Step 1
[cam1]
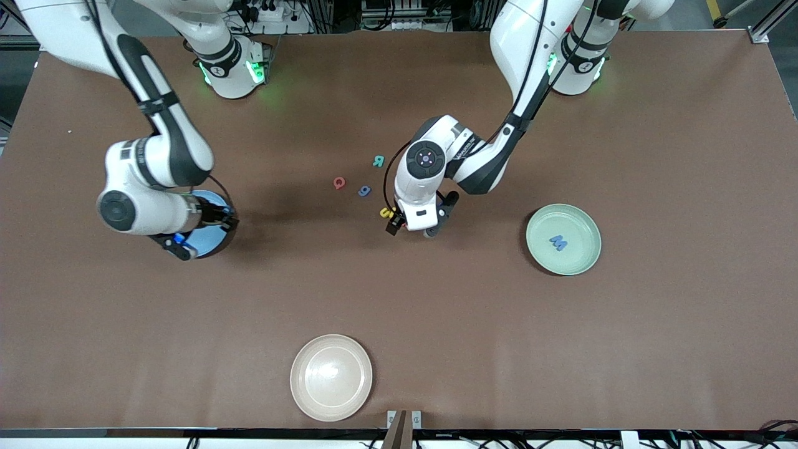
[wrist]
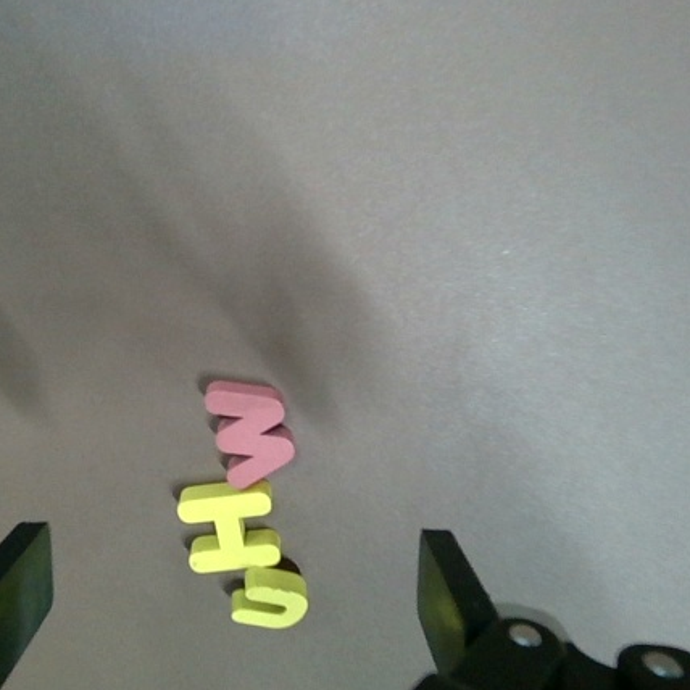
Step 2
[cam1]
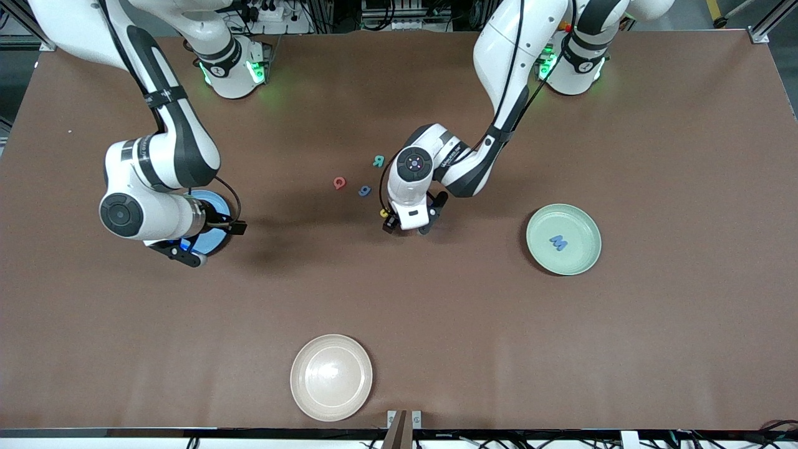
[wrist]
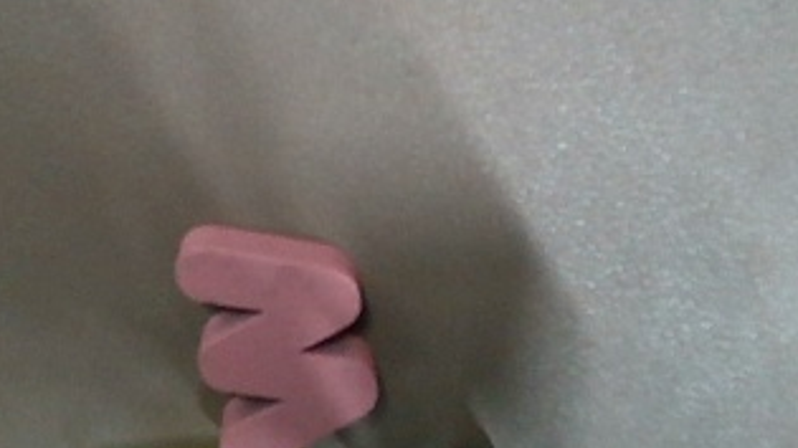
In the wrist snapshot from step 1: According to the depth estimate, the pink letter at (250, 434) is 7.7 inches from the camera.
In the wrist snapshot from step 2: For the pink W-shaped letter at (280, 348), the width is 0.9 inches.
